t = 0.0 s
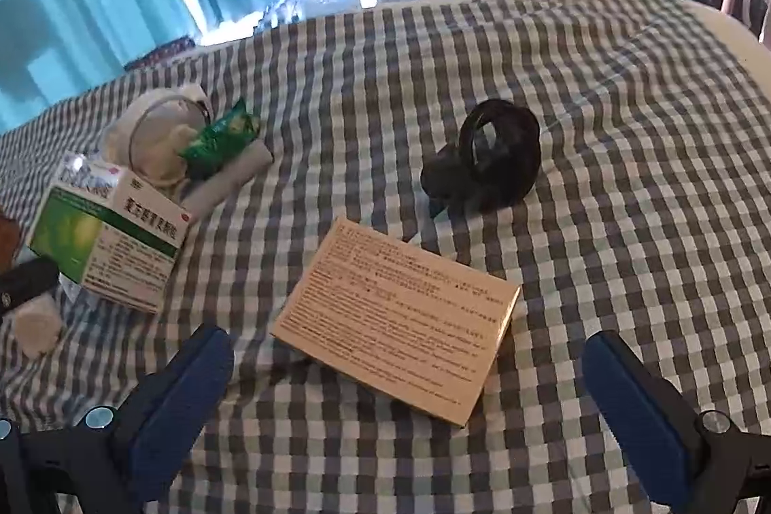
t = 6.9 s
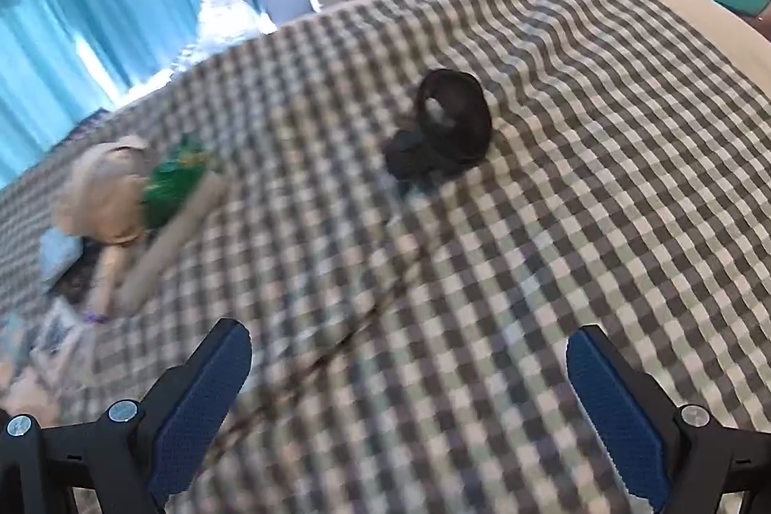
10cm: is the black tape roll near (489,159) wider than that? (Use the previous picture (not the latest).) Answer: Nope.
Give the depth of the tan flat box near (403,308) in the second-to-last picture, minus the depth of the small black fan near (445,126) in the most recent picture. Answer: -4.3cm.
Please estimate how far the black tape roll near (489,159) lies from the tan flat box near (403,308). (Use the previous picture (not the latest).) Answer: 9.5cm.
